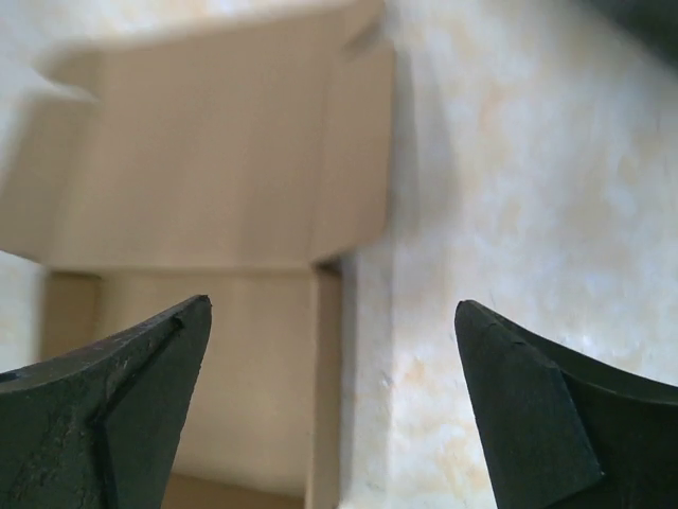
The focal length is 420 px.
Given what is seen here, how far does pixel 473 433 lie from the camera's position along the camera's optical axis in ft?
0.968

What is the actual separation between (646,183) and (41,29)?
0.594m

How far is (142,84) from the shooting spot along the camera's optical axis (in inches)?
15.84

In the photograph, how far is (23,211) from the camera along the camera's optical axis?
13.96 inches

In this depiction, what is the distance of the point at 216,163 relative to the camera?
0.328 metres

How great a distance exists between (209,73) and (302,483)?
364 mm

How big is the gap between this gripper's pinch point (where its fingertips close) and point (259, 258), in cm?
14.3

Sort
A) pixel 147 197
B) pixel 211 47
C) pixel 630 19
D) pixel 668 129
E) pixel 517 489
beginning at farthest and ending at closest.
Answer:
1. pixel 211 47
2. pixel 147 197
3. pixel 668 129
4. pixel 630 19
5. pixel 517 489

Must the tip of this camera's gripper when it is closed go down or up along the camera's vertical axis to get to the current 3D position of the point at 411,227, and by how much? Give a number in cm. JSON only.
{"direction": "up", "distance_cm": 4.3}

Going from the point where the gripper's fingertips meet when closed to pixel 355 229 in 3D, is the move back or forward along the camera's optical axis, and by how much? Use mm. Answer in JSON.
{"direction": "forward", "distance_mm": 116}

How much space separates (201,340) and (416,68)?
274mm

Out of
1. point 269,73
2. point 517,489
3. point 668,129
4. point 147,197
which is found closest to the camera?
point 517,489

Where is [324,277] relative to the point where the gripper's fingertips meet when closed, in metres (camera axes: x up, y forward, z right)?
(0.006, 0.147, -0.006)

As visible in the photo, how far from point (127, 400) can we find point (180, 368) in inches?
1.25

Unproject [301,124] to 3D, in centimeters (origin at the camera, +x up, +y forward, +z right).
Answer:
(10.2, 31.8, -2.9)

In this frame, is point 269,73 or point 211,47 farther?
point 211,47

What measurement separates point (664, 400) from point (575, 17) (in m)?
0.319

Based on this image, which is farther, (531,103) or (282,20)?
(282,20)

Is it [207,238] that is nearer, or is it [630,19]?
[630,19]

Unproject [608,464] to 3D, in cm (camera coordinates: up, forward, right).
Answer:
(-3.4, 6.7, 4.4)

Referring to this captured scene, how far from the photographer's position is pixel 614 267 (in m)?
0.275

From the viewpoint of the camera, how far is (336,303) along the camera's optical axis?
0.317 m

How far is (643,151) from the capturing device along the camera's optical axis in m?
0.273

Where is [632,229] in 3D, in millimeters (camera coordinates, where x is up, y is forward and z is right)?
(19, 272, 195)

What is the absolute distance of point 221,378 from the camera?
1.174 ft

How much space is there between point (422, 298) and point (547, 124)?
0.153m

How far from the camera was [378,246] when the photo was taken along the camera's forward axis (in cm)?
32.3
